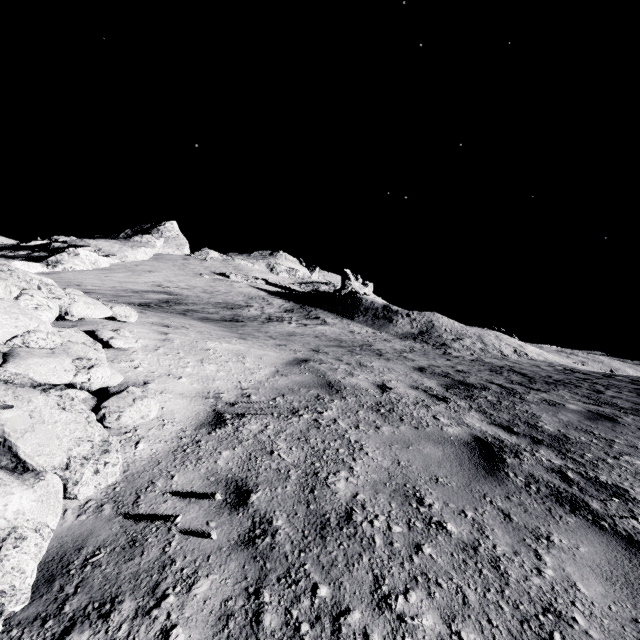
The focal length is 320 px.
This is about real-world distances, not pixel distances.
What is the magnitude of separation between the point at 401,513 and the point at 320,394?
103 inches

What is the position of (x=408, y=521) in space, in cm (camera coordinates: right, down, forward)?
(65, 148, 235)

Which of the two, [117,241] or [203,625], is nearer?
[203,625]

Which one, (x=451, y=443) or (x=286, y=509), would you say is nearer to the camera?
(x=286, y=509)

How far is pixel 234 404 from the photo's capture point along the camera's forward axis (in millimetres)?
4141

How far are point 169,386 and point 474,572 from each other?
356 centimetres

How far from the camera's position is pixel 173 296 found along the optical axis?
23328mm

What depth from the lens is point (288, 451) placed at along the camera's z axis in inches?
123

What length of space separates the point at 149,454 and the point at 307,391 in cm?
258

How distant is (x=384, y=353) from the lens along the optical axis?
12.6 meters

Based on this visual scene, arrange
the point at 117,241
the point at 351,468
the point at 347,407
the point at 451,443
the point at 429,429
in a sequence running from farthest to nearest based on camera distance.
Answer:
the point at 117,241, the point at 347,407, the point at 429,429, the point at 451,443, the point at 351,468

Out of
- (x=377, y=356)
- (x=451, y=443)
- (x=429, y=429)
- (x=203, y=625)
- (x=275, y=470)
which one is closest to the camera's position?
(x=203, y=625)

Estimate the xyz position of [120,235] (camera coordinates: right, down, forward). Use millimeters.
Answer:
(-31230, -13228, 50094)

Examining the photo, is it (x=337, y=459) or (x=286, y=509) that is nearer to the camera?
(x=286, y=509)

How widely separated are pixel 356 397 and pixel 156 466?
3.05m

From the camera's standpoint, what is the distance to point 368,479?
111 inches

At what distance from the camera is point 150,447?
9.37 ft

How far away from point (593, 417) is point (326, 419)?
207 inches

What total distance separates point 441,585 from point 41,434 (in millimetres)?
2630

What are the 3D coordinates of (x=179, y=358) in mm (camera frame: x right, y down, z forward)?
(-2161, 592, 4922)

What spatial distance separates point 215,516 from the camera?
2.17 metres

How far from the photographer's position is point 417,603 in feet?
5.66

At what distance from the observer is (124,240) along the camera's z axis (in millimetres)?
39250
